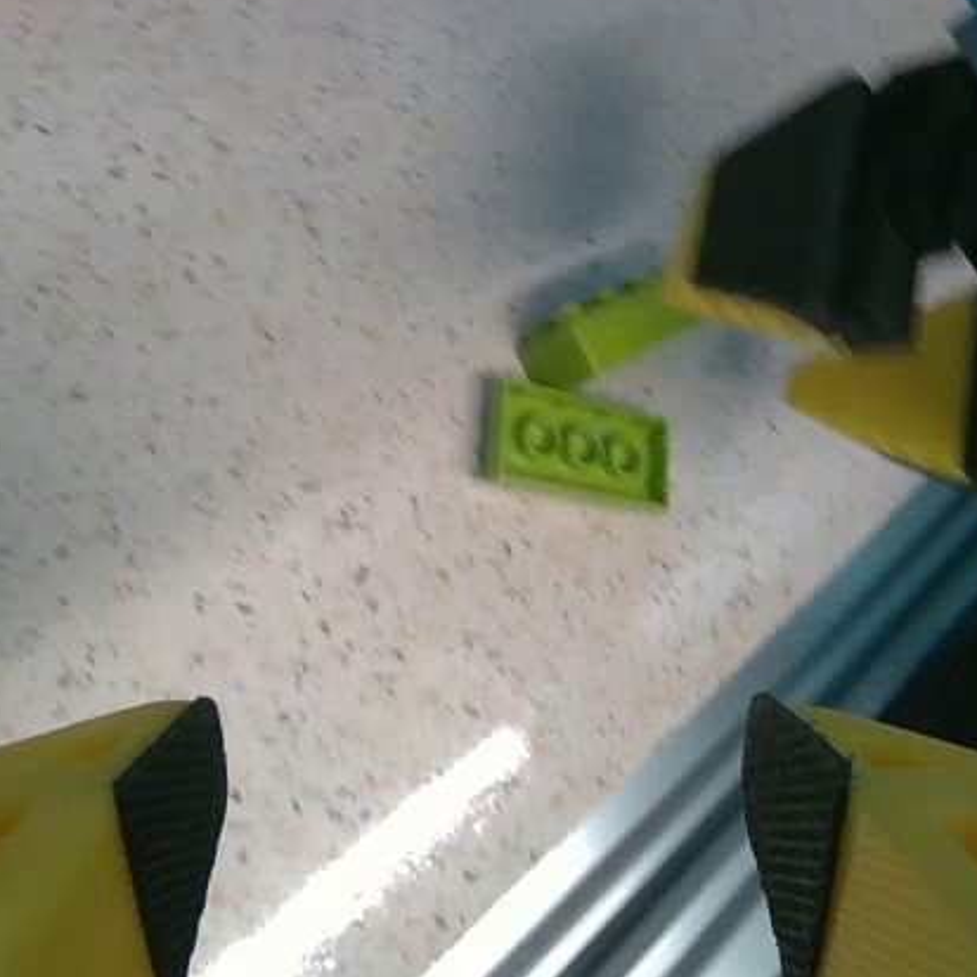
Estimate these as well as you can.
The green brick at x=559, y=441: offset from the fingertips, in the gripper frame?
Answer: right 2.2cm, down 6.5cm, forward 18.5cm
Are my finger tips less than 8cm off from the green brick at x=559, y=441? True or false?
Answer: false
